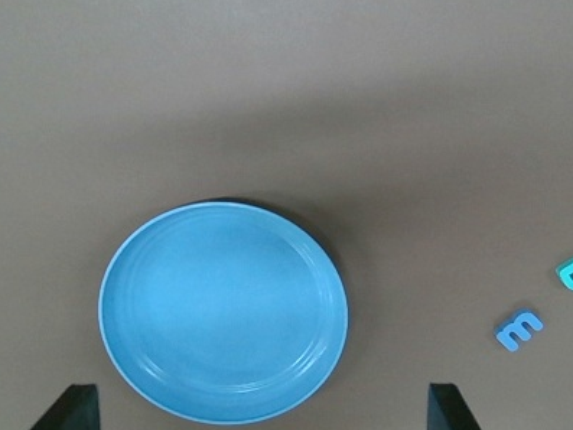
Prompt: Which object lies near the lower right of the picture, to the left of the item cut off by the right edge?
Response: It is a blue letter shaped like an "m".

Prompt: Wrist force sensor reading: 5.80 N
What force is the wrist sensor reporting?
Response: 5.80 N

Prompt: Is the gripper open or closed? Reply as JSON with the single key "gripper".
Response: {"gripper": "open"}

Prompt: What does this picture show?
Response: A robot's gripper camera looks down on a plain grey-brown surface holding a round blue plate and two small colourful letter-like pieces, one cut off at the right edge.

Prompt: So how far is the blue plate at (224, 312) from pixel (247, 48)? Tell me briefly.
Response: Roughly 21.4 centimetres in a straight line.

